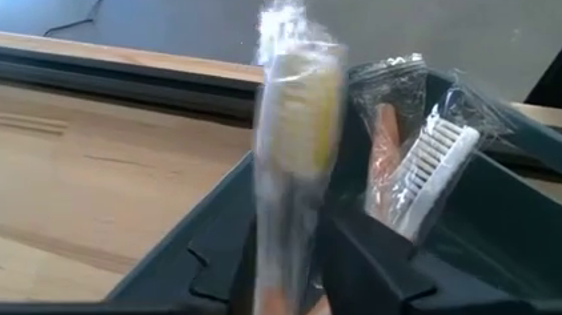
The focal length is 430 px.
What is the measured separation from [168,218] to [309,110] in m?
0.158

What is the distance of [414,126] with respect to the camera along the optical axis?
0.154m

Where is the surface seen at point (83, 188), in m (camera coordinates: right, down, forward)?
(-0.116, 0.018, 0.245)

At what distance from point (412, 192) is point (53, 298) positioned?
0.188 m

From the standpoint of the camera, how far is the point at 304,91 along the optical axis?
94mm

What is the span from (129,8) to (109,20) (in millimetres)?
84

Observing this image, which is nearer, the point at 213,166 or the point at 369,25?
the point at 213,166

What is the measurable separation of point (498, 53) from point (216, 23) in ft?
2.857

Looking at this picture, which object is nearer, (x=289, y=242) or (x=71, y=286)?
(x=289, y=242)

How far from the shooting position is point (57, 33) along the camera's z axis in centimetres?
149.7

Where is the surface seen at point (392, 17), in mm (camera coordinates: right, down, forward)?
(347, -441, 1362)

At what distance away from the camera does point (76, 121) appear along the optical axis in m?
0.267

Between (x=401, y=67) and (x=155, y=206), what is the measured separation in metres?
0.150

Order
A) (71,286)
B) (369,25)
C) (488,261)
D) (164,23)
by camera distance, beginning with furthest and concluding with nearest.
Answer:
1. (164,23)
2. (369,25)
3. (71,286)
4. (488,261)

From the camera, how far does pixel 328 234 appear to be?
96mm

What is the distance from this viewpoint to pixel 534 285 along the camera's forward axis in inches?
6.97

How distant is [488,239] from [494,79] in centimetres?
117.8

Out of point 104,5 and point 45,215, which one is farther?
point 104,5

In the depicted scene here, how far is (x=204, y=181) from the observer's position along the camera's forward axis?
0.785 ft

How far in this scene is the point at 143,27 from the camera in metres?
1.459

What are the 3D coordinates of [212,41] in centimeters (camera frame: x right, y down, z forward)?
(-22.7, -38.1, 139.0)

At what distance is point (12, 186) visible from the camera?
251 mm

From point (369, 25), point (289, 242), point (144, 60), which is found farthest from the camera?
point (369, 25)
